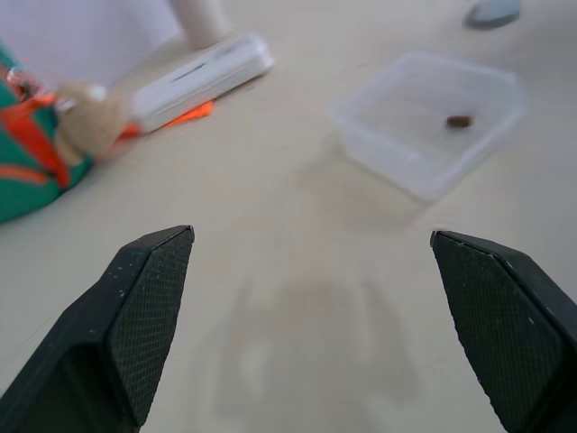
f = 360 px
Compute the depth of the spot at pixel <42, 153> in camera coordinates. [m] 0.393
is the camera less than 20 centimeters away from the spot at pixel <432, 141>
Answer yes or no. no
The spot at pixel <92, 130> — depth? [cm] 38.7
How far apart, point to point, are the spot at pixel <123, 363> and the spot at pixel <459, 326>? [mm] 78
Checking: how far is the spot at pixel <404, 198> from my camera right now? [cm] 24.7
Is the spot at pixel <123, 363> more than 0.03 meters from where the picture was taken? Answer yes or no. yes
